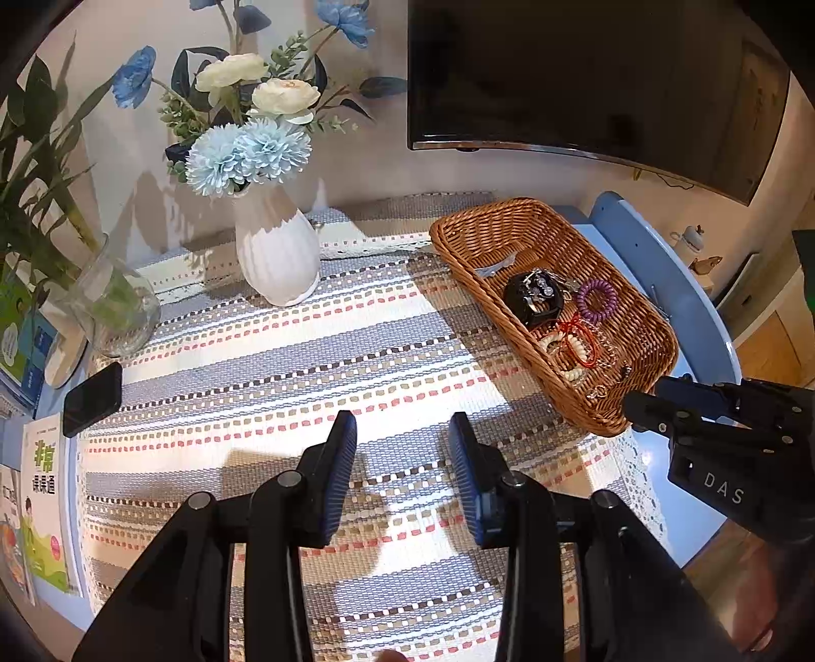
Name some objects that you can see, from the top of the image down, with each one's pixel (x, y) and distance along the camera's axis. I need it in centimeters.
white artificial flower: [291, 99], 17.2 cm
blue artificial flower: [269, 148], 19.0 cm
blue artificial flower: [214, 160], 17.8 cm
brown wicker basket: [483, 246], 38.4 cm
white ceramic vase: [277, 248], 28.3 cm
purple coil hair tie: [601, 285], 31.9 cm
red string bracelet: [575, 325], 29.4 cm

